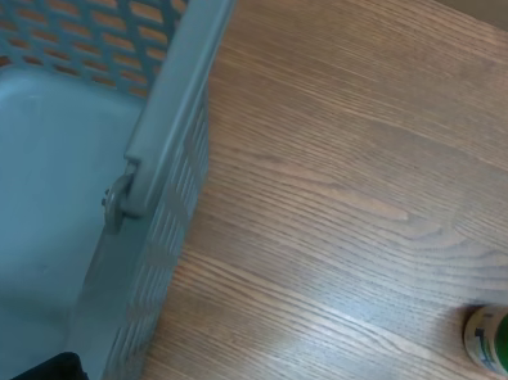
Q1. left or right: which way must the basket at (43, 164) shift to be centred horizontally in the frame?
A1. right

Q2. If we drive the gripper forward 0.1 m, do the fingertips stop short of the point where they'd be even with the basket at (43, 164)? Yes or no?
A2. yes

